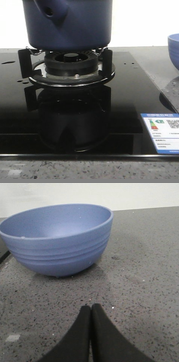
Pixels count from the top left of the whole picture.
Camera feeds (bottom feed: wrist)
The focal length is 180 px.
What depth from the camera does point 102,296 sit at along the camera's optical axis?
0.699 feet

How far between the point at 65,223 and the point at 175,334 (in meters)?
0.23

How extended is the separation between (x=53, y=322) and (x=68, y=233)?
0.18 metres

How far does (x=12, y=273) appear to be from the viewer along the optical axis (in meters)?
0.27

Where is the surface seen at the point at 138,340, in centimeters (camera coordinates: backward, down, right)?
(-16.0, 5.9, 4.3)

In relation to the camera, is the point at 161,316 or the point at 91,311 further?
the point at 161,316

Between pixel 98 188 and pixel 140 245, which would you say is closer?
pixel 140 245

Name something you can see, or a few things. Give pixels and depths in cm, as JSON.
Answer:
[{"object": "bowl", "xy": [56, 238], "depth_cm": 18.1}]

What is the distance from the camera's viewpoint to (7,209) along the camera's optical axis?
0.55 m

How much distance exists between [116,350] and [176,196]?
1.823 ft

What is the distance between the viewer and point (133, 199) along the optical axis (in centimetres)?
51.8

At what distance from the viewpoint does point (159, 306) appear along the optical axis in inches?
7.56

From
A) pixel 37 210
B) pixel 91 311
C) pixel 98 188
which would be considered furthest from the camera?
pixel 98 188

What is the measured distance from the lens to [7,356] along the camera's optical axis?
15.8cm

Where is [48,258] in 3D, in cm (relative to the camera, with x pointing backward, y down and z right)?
(-19.6, -1.5, -4.4)

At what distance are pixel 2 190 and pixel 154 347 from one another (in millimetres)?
561

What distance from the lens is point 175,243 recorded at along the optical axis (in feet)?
1.04

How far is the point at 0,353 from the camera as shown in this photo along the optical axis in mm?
161
